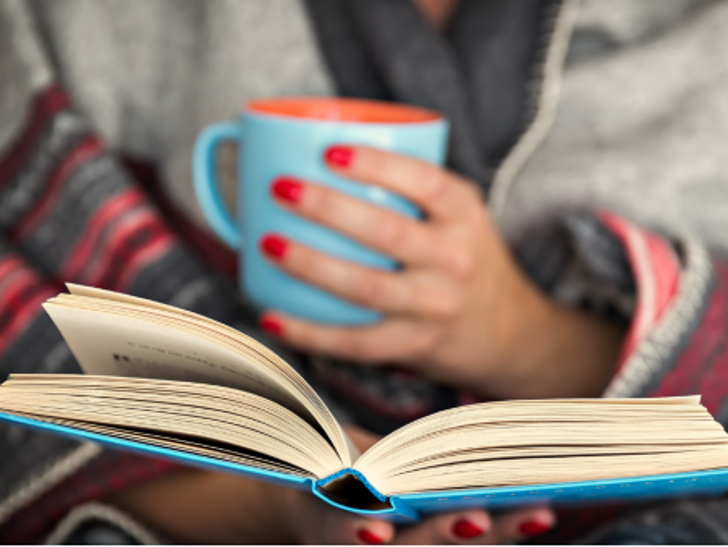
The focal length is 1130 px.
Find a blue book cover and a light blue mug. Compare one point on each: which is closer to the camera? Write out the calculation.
Blue book cover: at (434, 500), depth ≈ 35.7 cm
Light blue mug: at (303, 157), depth ≈ 48.5 cm
Compare the depths: 35.7 < 48.5
Closer: blue book cover
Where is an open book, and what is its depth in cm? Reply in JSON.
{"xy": [308, 447], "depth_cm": 35.6}
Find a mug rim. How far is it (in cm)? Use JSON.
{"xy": [342, 110], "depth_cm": 57.5}
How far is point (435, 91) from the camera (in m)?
0.615
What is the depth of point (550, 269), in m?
0.613
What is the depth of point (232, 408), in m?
0.360
